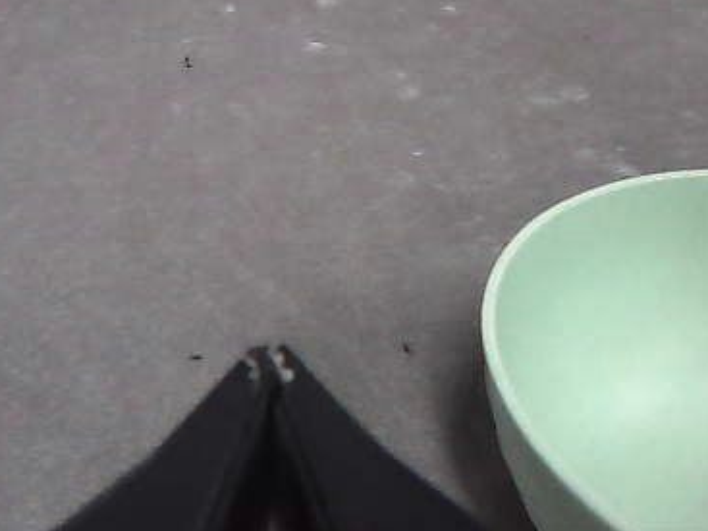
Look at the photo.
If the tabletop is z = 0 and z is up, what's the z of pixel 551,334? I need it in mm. 46 mm
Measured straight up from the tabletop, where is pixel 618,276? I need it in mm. 49 mm
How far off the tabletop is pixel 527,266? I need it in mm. 70 mm
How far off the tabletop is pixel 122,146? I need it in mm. 0 mm
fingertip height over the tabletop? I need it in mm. 118 mm
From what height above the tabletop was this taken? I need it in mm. 213 mm
